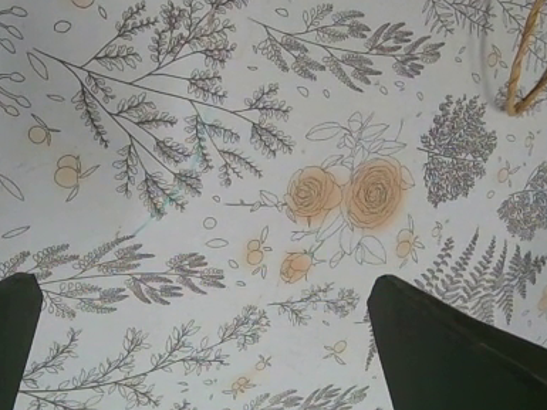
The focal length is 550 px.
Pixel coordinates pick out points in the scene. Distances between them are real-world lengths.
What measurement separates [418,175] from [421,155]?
0.011 metres

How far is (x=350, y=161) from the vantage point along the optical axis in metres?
0.286

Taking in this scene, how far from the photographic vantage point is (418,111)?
299 millimetres

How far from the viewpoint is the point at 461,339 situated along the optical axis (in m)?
0.101

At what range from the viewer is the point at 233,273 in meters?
0.269

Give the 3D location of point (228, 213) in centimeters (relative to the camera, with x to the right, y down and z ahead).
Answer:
(-2.2, 0.4, 25.7)

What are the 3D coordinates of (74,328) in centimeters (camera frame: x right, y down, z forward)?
(-8.7, 5.4, 23.4)

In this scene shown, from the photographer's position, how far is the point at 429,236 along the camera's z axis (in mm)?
331

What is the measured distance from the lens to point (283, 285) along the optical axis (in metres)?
0.287

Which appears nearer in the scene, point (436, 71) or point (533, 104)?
point (436, 71)

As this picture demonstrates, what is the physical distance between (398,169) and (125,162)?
15.0cm

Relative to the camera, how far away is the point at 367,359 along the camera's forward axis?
335mm

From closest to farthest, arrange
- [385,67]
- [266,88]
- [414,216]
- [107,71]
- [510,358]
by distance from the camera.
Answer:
[510,358]
[107,71]
[266,88]
[385,67]
[414,216]

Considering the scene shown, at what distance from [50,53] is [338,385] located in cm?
24.2

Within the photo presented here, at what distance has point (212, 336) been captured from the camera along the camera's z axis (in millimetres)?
273

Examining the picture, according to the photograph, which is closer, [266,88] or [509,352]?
[509,352]

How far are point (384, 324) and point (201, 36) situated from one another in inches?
5.63

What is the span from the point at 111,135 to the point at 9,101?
41mm

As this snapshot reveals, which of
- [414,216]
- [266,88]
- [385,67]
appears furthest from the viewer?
[414,216]

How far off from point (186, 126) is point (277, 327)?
0.394 ft

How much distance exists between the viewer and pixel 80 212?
22.2cm

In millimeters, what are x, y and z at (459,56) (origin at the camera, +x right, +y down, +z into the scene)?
(97, -79, 303)

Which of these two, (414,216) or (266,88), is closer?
(266,88)
